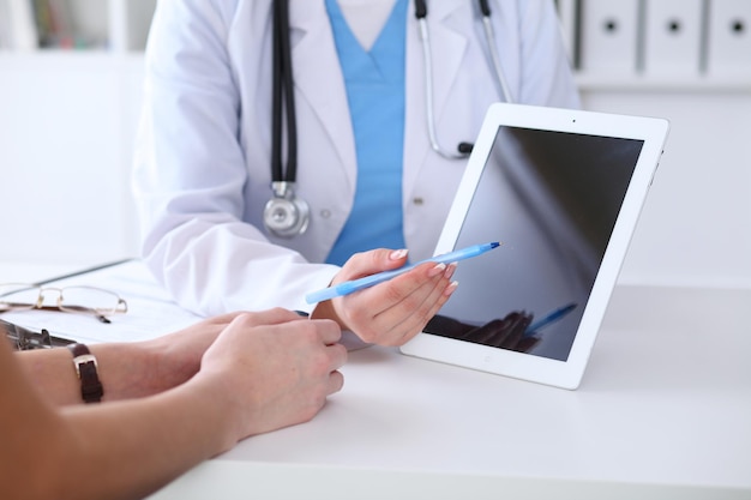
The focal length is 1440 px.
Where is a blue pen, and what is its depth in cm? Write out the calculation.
Pixel: (396, 272)
Edges: (305, 299), (499, 244)
Size in the image = sqrt((499 - 305)^2 + (299 - 244)^2) = 202 px
True size ≈ 15.7 cm
Depth = focal length * true size / size in the image = 1440 * 15.7 / 202 = 111.9 cm
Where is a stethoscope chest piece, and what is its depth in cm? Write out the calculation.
Pixel: (286, 212)
Edges: (281, 182), (290, 236)
Size in the image = sqrt((290 - 281)^2 + (236 - 182)^2) = 55 px
True size ≈ 5.5 cm
Depth = focal length * true size / size in the image = 1440 * 5.5 / 55 = 144.0 cm
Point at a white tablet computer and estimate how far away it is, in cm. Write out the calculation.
Pixel: (540, 238)
Edges: (485, 369), (593, 113)
Size in the image = sqrt((593 - 485)^2 + (369 - 113)^2) = 278 px
True size ≈ 22.3 cm
Depth = focal length * true size / size in the image = 1440 * 22.3 / 278 = 115.5 cm
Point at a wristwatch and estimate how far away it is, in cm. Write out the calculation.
Pixel: (86, 373)
Edges: (77, 343), (96, 402)
Size in the image = sqrt((96 - 77)^2 + (402 - 343)^2) = 62 px
True size ≈ 4.4 cm
Depth = focal length * true size / size in the image = 1440 * 4.4 / 62 = 102.2 cm
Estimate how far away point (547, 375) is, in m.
1.091
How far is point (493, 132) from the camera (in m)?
1.223
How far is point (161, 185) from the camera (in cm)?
138.3
